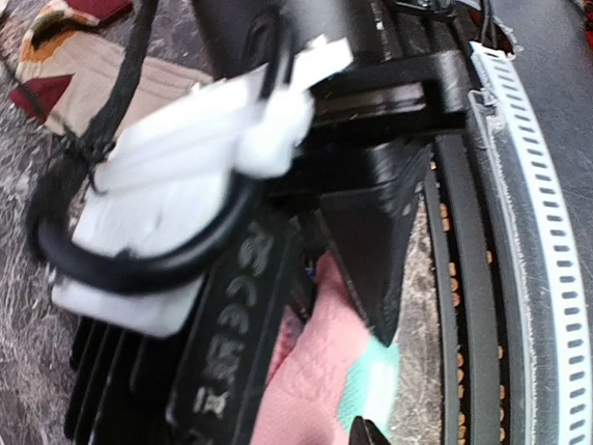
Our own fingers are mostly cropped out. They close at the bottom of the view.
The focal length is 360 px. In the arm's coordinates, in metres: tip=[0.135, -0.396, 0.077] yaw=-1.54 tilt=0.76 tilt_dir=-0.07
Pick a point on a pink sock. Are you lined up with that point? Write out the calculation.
Pink sock: pixel (305, 409)
Where the gripper would land, going straight down: (281, 423)
Gap right in the image: about 0.008 m
Gap up in the image: about 0.005 m
Image right, in the arm's axes = (cos(yaw), sin(yaw)) = (cos(-1.54), sin(-1.54)) = (0.031, -1.000)
Image up, in the arm's axes = (-sin(yaw), cos(yaw)) = (1.000, 0.031)
Move = gap right * image right + gap up * image up = 0.008 * (0.031, -1.000) + 0.005 * (1.000, 0.031) = (0.005, -0.008) m
Target = tip + move = (0.135, -0.396) + (0.005, -0.008) = (0.140, -0.404) m
Distance to move = sqrt(0.005^2 + (-0.008)^2) = 0.009 m
Lined up (within 0.02 m)? 0.009 < 0.02, so yes
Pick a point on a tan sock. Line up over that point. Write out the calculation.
Tan sock: pixel (176, 86)
Where the gripper would land, going straight down: (281, 423)
Gap right in the image: about -0.059 m
Gap up in the image: about 0.182 m
Image right, in the arm's axes = (cos(yaw), sin(yaw)) = (cos(-1.54), sin(-1.54)) = (0.031, -1.000)
Image up, in the arm's axes = (-sin(yaw), cos(yaw)) = (1.000, 0.031)
Move = gap right * image right + gap up * image up = -0.059 * (0.031, -1.000) + 0.182 * (1.000, 0.031) = (0.180, 0.065) m
Target = tip + move = (0.135, -0.396) + (0.180, 0.065) = (0.315, -0.331) m
Distance to move = sqrt(0.180^2 + 0.065^2) = 0.191 m
Lined up before the move (within 0.02 m)? 0.191 >= 0.02, so no
